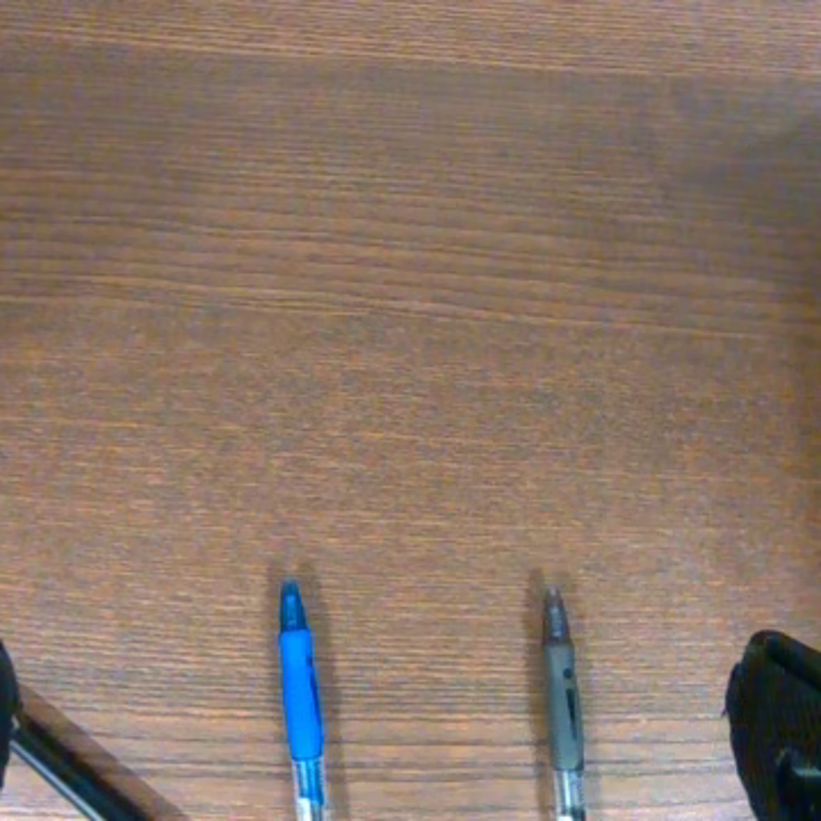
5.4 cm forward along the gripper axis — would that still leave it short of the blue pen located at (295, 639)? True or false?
True.
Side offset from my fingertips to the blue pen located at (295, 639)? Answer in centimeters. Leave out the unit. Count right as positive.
-3.0
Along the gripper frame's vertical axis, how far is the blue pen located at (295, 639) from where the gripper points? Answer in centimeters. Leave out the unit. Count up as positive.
-10.4
